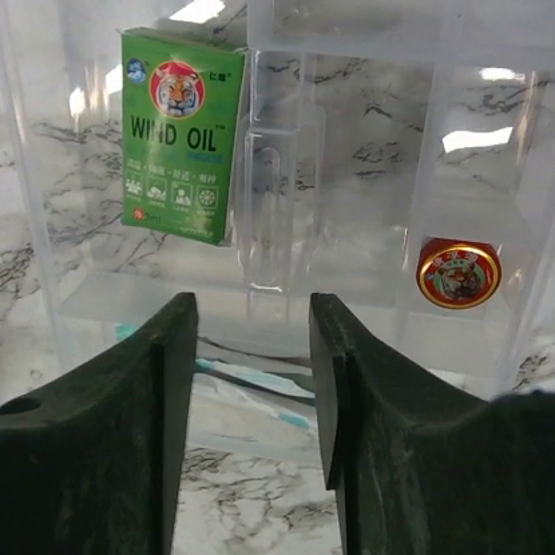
1. Would rotating the camera to the left push the small round red tin seen at (458,273) further from the centre of view?
yes
2. Suppose you trimmed away the right half of the picture. Would most of the small round red tin seen at (458,273) remain?
no
